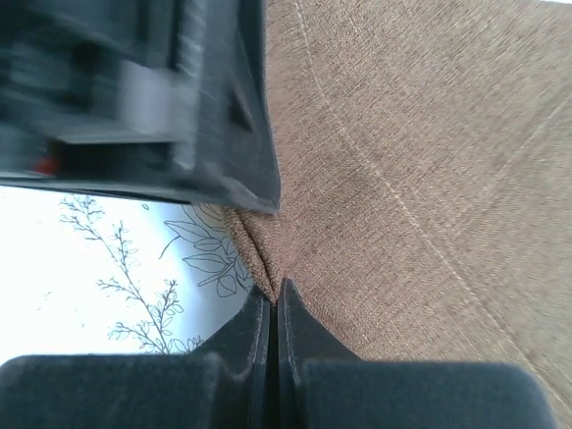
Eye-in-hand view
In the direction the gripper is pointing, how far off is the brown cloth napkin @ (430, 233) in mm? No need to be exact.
33

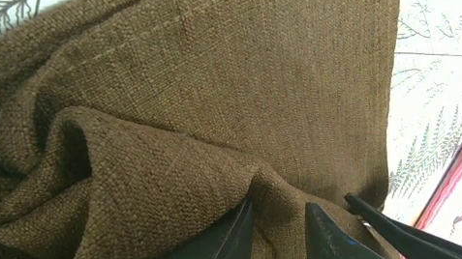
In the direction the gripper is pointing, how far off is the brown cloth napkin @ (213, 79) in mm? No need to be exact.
19

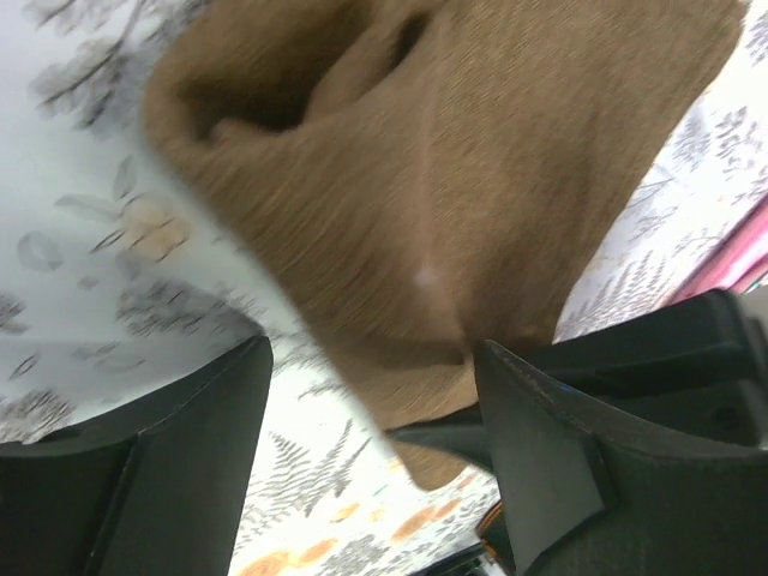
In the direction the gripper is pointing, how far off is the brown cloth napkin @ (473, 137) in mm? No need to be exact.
48

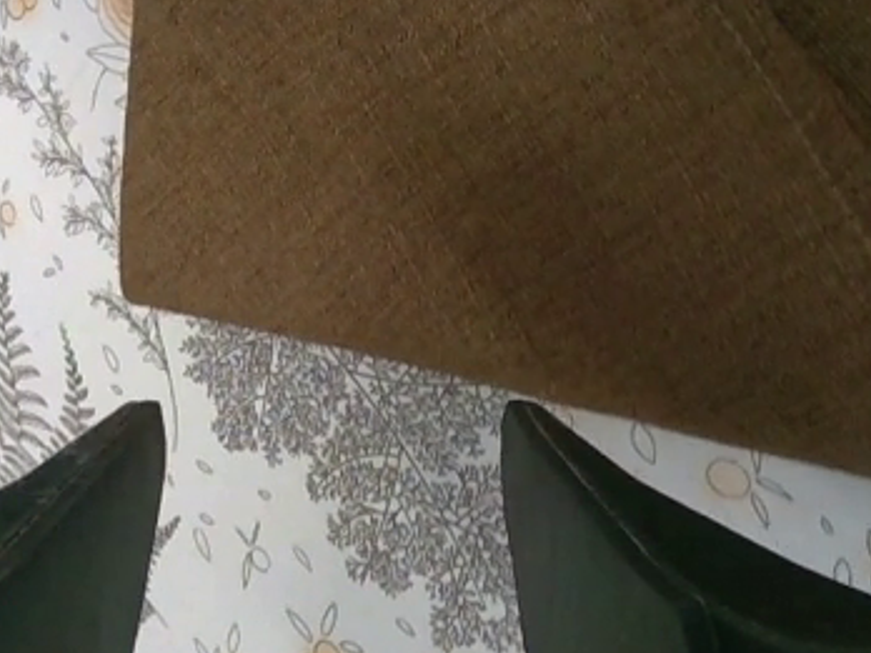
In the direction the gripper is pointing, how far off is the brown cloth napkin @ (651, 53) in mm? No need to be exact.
71

